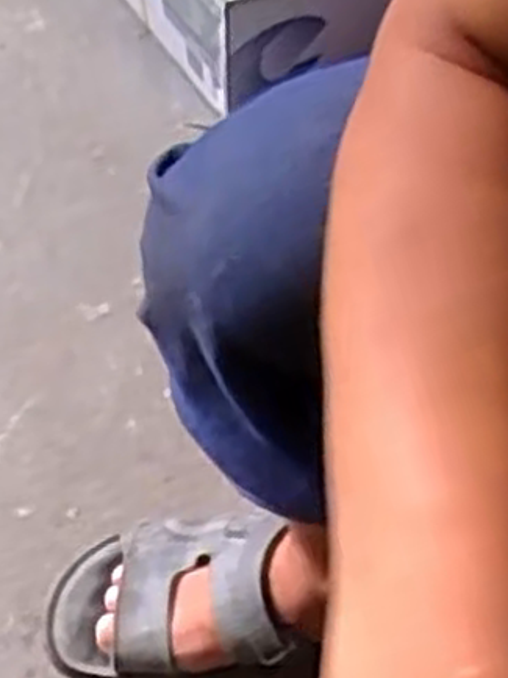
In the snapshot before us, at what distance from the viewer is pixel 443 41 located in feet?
1.029

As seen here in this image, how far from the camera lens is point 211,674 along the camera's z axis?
76.2 centimetres

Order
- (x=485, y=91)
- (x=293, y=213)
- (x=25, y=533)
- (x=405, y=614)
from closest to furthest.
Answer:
(x=405, y=614), (x=485, y=91), (x=293, y=213), (x=25, y=533)

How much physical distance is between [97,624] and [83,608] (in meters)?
0.014

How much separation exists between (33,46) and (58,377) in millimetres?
377

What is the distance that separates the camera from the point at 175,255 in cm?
40.8

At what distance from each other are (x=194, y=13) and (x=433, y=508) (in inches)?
28.27

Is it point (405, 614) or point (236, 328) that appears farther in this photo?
point (236, 328)

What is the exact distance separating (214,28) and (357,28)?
16.1cm

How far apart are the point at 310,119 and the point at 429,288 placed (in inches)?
4.97

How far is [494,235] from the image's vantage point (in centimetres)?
29.9

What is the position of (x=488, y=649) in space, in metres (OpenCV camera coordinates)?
(0.054, 0.071, 0.268)

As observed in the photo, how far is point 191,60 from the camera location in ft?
3.277

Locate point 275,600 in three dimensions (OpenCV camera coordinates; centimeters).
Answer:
(1.3, 16.1, 70.9)

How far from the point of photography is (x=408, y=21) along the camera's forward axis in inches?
12.71

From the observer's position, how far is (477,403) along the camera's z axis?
28.9cm

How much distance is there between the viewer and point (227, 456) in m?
0.494

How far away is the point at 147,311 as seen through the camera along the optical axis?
0.458 meters

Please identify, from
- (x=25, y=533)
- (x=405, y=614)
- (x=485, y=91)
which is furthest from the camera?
(x=25, y=533)

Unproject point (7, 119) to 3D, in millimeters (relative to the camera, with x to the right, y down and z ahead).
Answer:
(-239, -211, 1014)

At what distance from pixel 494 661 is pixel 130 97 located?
854 millimetres

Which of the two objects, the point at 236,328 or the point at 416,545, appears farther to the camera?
the point at 236,328
